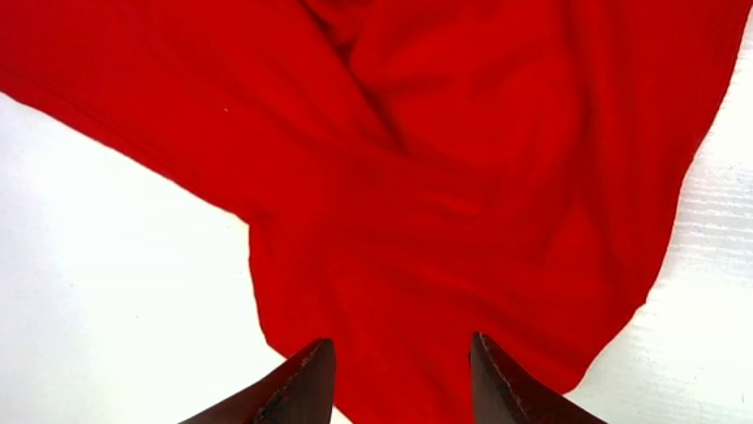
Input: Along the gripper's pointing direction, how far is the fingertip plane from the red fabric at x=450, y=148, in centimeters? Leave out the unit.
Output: 12
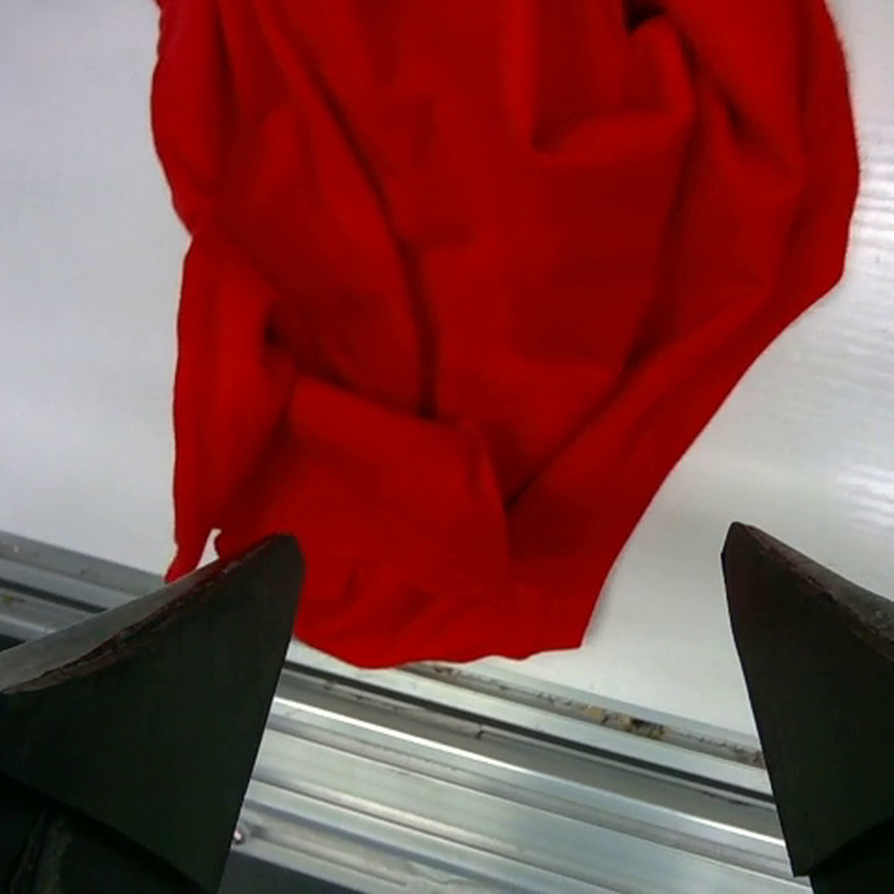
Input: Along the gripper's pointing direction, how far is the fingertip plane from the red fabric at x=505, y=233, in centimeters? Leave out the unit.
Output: 14
